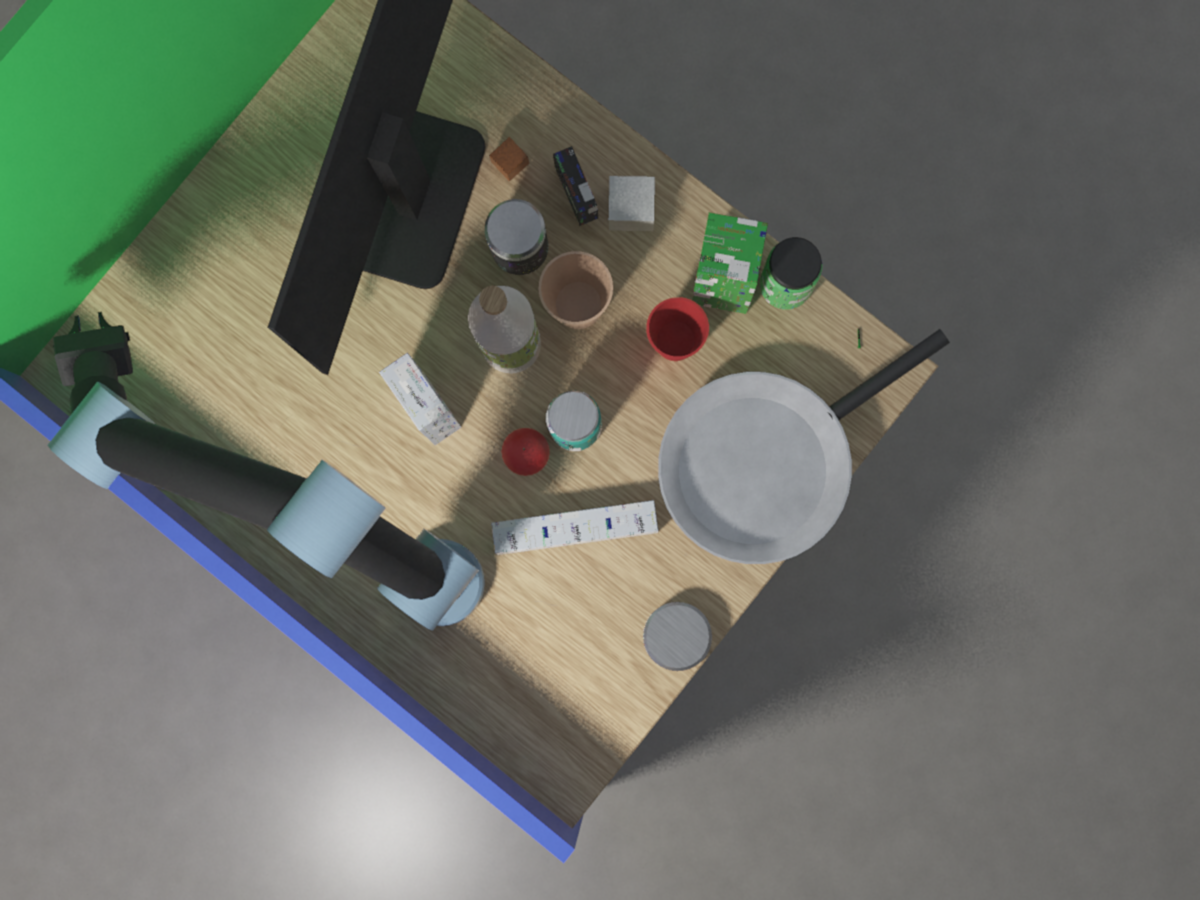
1. Estimate the distance between the camera and the cube @ (631, 203).
2.18 m.
2. how far away is the can @ (516, 236) from the camera in this shot
2.12 m.
3. What's the camera depth reading for the cup @ (677, 328)?
2.22 m.
